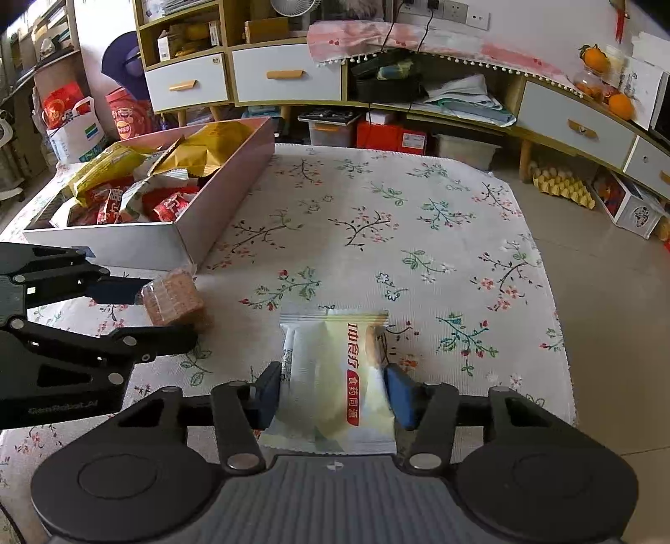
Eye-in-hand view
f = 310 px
How much farther the point at (585, 202) is than the point at (589, 351) from the camera: 31 cm.
The range from the camera to the point at (362, 244) is 23 cm.
The estimated depth of the point at (455, 142) from the camera is 88 cm.
Relative to the camera, the point at (347, 350) sits at a depth of 14 cm.
